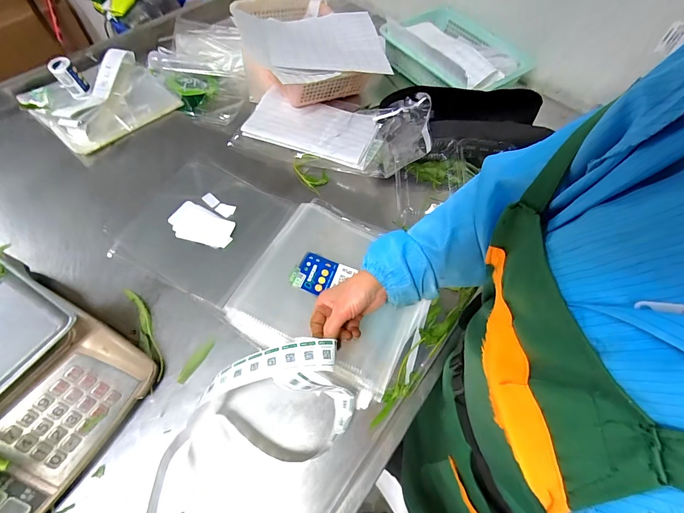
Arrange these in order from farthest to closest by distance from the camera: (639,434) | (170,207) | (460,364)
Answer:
1. (170,207)
2. (460,364)
3. (639,434)

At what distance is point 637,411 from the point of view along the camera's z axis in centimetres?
17.0

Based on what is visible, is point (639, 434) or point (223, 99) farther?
point (223, 99)

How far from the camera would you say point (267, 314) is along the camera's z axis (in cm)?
54.8

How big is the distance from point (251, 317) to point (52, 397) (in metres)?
0.271

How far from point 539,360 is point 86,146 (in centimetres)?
95.2

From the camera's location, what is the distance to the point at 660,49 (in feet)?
2.818

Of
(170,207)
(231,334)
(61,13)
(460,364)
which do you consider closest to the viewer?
(460,364)

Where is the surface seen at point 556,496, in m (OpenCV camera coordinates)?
(0.134, 0.150, 0.204)

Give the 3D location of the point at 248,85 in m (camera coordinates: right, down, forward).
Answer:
(-0.276, -0.504, 0.962)

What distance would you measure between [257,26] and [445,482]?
1.112 m

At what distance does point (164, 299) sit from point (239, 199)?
25.2 cm

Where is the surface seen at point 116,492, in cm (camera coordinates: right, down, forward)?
(-30.5, 31.9, 44.1)

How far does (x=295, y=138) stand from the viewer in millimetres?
808

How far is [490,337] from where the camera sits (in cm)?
29.9

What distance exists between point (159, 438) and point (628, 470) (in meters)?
0.537

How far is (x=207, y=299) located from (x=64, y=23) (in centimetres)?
205.4

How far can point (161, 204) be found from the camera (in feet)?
2.272

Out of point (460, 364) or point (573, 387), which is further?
point (460, 364)

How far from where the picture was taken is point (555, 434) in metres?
0.209

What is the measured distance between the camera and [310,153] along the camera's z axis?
0.790m

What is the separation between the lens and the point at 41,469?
41.4 cm

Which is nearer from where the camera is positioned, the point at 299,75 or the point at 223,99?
the point at 299,75
